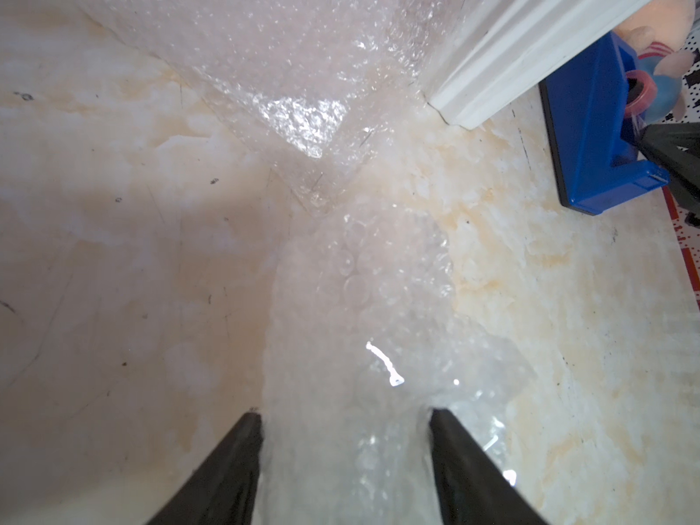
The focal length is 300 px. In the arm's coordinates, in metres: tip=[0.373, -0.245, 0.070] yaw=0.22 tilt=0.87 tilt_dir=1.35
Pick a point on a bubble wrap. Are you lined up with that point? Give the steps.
Bubble wrap: pixel (302, 71)
Where the gripper would land, going straight down: (290, 402)
Gap right in the picture ≈ -0.011 m, ignoring height (the point only appears right of the landing spot because of the viewpoint)
Gap up in the picture ≈ 0.154 m
Picture right, in the arm's axes = (cos(yaw), sin(yaw)) = (cos(0.22), sin(0.22)) = (0.976, 0.218)
Picture up, in the arm's axes = (-sin(yaw), cos(yaw)) = (-0.218, 0.976)
Move = gap right × picture right + gap up × picture up = -0.011 × (0.976, 0.218) + 0.154 × (-0.218, 0.976) = (-0.044, 0.148) m
New position = tip + move = (0.373, -0.245) + (-0.044, 0.148) = (0.329, -0.097) m
Distance to move = √((-0.044)² + 0.148²) = 0.154 m
Lined up (within 0.02 m)? 0.154 ≥ 0.02, so no
